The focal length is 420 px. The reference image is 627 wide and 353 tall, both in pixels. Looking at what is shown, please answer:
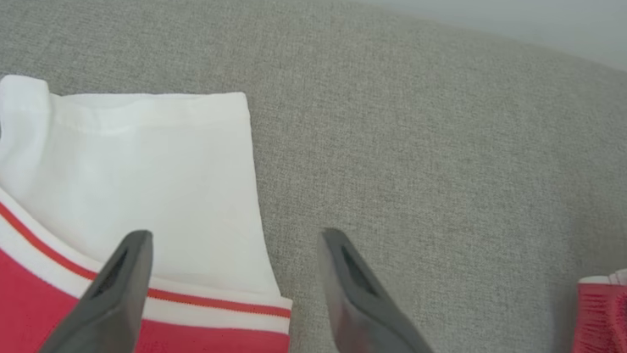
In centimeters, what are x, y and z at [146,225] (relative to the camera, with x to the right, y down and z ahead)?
(-7.4, 2.2, 17.6)

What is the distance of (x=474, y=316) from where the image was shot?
210 millimetres

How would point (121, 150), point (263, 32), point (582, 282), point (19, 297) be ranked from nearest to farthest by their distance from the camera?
1. point (19, 297)
2. point (121, 150)
3. point (582, 282)
4. point (263, 32)

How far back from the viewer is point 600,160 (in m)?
0.29

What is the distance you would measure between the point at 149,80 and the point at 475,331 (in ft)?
0.68

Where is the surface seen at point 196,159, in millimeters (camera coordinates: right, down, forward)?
(-57, -8, 200)

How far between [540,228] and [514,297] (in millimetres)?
47

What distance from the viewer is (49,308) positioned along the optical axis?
5.92 inches

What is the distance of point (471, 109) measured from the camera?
27.9 cm

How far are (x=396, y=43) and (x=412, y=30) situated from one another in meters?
0.02

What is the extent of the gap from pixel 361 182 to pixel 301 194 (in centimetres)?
3.5

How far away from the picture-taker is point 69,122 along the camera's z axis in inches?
7.23

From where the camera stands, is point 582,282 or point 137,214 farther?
point 582,282

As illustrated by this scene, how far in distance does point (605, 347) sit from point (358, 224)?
11.7cm

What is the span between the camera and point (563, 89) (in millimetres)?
318

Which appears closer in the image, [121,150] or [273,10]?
[121,150]

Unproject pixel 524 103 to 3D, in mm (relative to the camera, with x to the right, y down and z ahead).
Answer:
(136, -47, 297)

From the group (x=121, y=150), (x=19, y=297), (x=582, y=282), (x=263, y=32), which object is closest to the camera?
(x=19, y=297)

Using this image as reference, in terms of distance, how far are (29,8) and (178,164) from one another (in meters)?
0.14

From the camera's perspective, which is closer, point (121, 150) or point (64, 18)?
point (121, 150)

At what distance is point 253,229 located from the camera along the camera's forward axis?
0.19 metres

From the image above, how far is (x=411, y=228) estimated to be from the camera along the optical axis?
221 millimetres

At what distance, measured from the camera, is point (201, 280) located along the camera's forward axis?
17.3 cm
